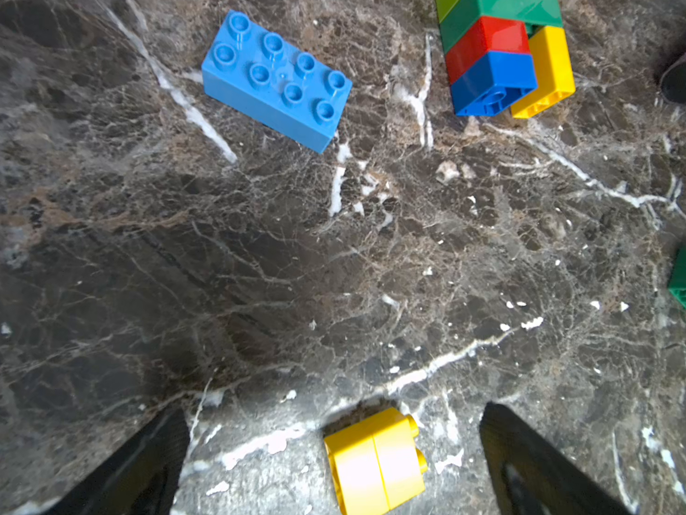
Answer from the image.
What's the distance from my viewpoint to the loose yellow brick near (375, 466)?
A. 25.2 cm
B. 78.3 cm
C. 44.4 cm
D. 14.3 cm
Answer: D
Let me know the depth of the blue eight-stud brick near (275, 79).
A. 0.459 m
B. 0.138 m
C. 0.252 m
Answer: B
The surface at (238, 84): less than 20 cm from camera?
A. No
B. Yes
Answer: B
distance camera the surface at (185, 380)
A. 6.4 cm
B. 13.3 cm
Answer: B
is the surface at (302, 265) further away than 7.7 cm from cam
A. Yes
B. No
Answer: A
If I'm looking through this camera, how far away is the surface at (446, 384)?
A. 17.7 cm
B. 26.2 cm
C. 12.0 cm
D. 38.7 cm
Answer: A
